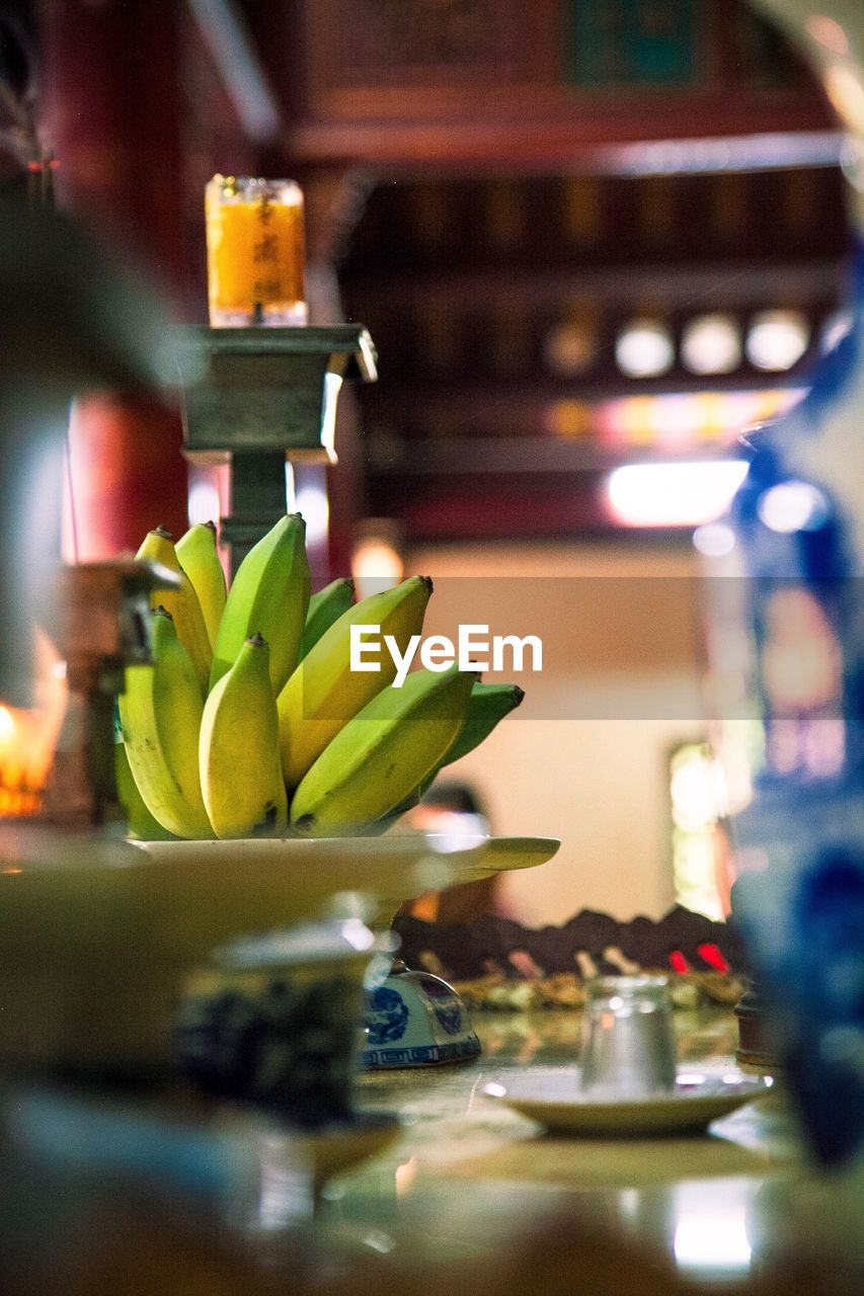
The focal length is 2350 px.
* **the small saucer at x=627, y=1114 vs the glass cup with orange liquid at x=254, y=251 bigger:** The small saucer.
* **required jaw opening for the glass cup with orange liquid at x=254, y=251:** 6 centimetres.
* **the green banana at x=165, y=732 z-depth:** 128 centimetres.
